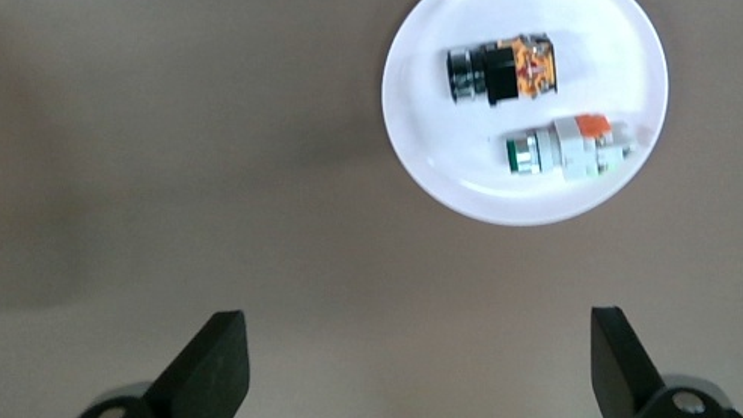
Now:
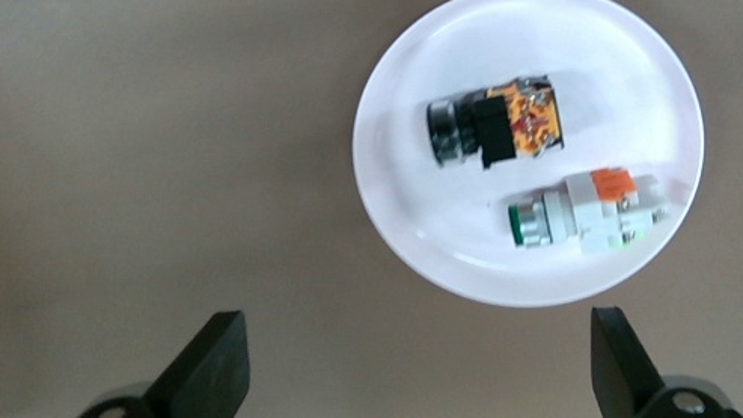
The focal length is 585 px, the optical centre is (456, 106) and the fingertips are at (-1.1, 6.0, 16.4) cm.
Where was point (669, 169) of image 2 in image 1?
[638, 117]
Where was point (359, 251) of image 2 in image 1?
[376, 173]
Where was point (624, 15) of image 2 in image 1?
out of view
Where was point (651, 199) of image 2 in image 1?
[623, 139]
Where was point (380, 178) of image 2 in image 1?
[402, 111]
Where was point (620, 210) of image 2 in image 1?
[597, 146]
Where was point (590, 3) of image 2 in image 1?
out of view
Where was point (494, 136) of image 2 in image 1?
[501, 80]
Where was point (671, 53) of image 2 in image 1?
[648, 23]
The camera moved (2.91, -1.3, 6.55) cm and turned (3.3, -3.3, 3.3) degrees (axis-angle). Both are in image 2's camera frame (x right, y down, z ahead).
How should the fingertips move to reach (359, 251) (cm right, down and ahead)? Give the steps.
In image 1: (376, 173)
Lens distortion: small
Without the rotation = (376, 173) rotated by (-3.3, 3.3, -3.3) degrees = (415, 210)
Shift in x = 415 − 359 = 56 px
Pixels from centre = 415 − 456 = -41 px
Depth = (focal length × move right − pixels from centre × move ahead) ÷ shift = (585 × 2.91 − (-41) × 6.55) ÷ 56 = (1702.35 − (-268.55)) ÷ 56 = 1970.9 ÷ 56 = 35.2 cm
Right of the camera = (x − centre x) × depth ÷ focal length = (359 − 456) × 35.2 ÷ 585 = -5.8 cm
Down from the camera = (y − centre y) × depth ÷ focal length = (251 − 106) × 35.2 ÷ 585 = 8.7 cm
From the fingertips = (right, down, depth) − fingertips = (-5.8, 8.7, 35.2) − (-1.1, 6.0, 16.4) = (-4.7, 2.7, 18.8) cm
Between the fingers? no
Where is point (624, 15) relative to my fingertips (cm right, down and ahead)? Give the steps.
In image 1: out of view, so can't triangulate
Depth by eye ≈ 28.9 cm
Right of the camera = (x − centre x) × depth ÷ focal length = (624 − 456) × 28.9 ÷ 585 = 8.3 cm
Down from the camera = (y − centre y) × depth ÷ focal length = (15 − 106) × 28.9 ÷ 585 = -4.5 cm
From the fingertips = (right, down, depth) − fingertips = (8.3, -4.5, 28.9) − (-1.1, 6.0, 16.4) = (9.4, -10.5, 12.5) cm
Between the fingers? no
